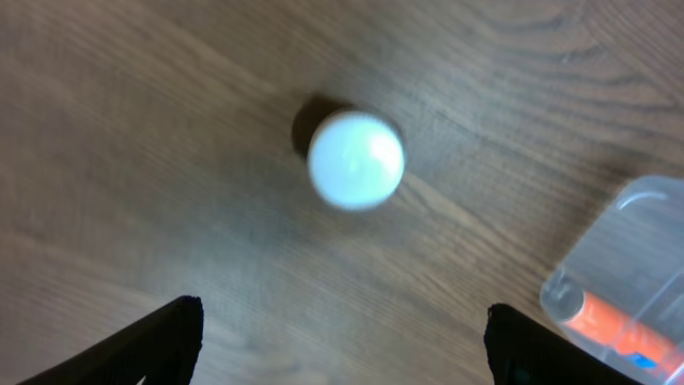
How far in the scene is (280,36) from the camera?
0.196m

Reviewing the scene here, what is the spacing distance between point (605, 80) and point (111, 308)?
352mm

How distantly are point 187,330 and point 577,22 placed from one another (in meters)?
0.245

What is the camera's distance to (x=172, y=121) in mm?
206

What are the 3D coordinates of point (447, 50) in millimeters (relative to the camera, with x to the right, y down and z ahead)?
(60, -82, 199)

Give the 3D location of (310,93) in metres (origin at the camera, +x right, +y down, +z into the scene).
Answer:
(-0.019, -0.059, 0.204)

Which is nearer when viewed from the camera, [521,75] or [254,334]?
[521,75]

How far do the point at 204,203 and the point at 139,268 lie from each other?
66 mm

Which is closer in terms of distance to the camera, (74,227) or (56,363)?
(74,227)

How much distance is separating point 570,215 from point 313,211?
0.554ft

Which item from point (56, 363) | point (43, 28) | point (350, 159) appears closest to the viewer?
point (350, 159)

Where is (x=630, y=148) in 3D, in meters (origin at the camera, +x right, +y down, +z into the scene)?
(0.181, -0.029, 0.217)

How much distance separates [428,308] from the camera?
24.3 centimetres

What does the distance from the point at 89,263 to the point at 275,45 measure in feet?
0.616

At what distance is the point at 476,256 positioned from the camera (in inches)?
9.19

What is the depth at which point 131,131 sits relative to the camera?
20.7cm

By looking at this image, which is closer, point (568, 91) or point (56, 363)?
point (568, 91)

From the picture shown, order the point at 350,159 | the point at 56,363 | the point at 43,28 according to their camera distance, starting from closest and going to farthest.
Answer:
the point at 350,159 < the point at 43,28 < the point at 56,363

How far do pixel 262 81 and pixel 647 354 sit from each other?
33.3cm

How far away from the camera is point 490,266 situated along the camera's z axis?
0.236 metres

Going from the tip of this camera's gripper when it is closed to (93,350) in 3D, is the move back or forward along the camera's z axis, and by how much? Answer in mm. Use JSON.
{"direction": "back", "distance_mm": 32}

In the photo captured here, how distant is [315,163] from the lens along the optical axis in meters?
0.100

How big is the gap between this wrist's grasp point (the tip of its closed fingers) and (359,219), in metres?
0.131

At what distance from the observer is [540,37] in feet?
0.652

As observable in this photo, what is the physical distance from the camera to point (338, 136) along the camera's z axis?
96 millimetres

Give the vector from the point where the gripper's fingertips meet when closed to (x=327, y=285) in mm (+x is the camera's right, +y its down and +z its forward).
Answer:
(-10, 28, 141)

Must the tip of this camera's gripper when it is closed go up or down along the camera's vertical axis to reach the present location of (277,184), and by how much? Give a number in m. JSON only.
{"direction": "up", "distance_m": 0.039}
